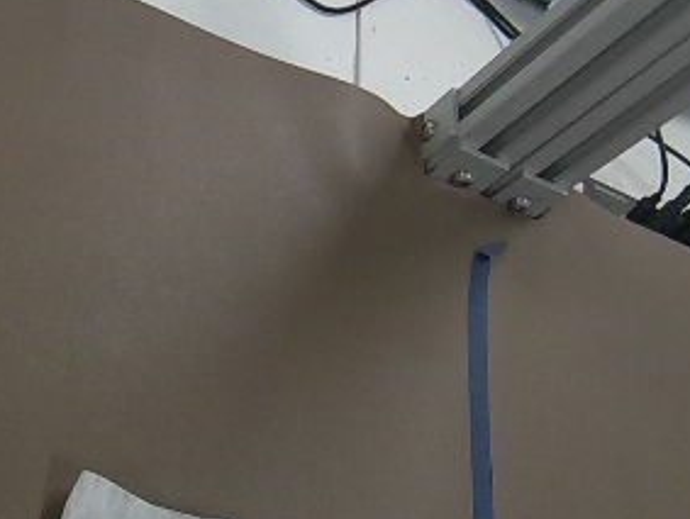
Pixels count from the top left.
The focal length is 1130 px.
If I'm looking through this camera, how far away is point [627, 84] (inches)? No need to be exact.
The camera is 18 inches from point [627, 84].

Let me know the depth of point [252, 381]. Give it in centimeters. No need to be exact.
The camera is 41 centimeters from point [252, 381].

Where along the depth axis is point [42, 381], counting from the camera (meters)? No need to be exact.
About 0.36 meters from the camera.

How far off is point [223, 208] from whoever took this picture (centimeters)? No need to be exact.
Point [223, 208] sits about 44 centimeters away.

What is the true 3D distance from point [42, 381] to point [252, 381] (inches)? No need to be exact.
Just about 3 inches.

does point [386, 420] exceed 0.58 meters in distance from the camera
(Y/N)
N

